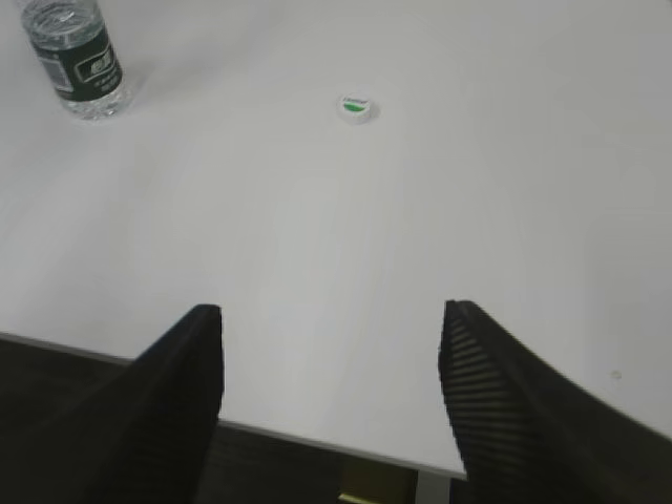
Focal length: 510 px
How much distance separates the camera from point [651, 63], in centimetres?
Around 54.6 cm
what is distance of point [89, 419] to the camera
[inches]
Around 2.9 in
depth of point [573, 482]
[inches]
Around 2.4 in
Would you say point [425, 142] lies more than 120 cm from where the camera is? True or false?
False
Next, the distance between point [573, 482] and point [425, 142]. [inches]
Around 17.1 in
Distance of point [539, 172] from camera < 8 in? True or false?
False
